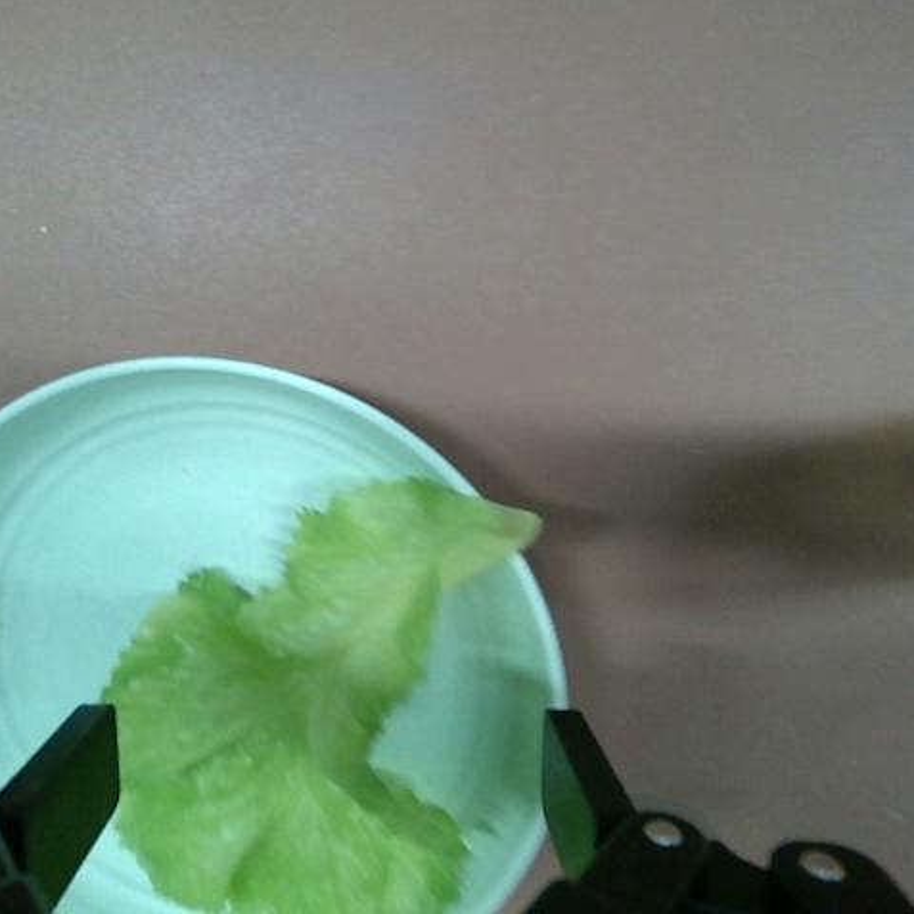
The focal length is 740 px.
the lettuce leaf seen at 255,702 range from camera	21.1 centimeters
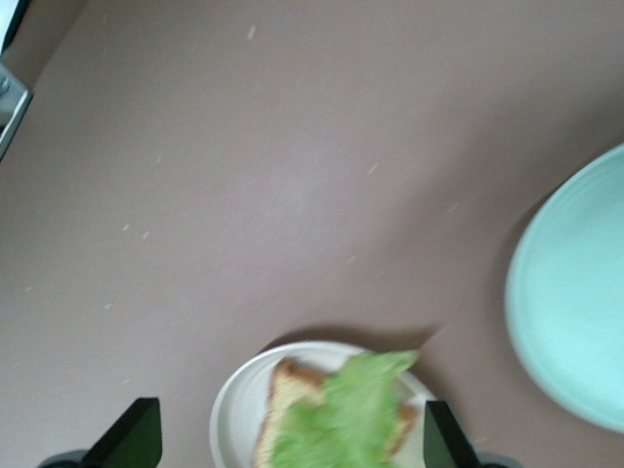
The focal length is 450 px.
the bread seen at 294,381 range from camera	34.5 centimeters
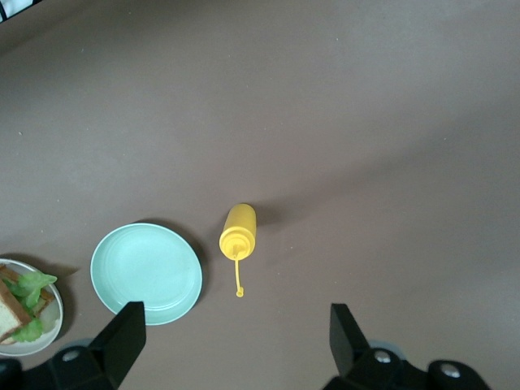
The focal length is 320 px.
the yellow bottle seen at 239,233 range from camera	40.8 centimeters
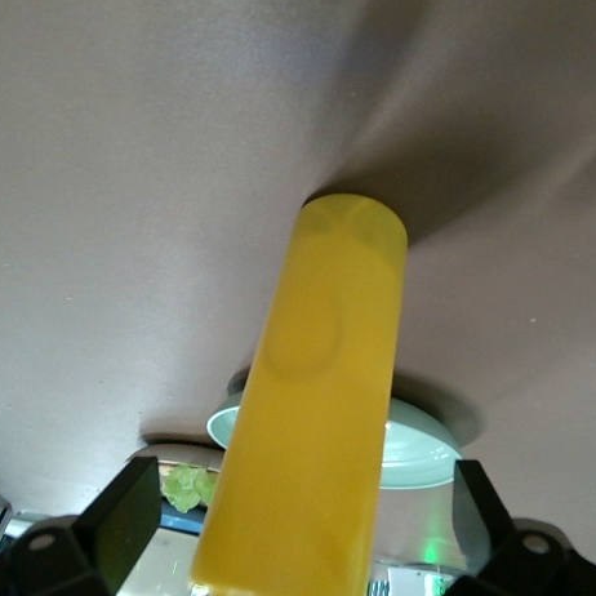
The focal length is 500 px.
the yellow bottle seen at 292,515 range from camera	12.4 centimeters
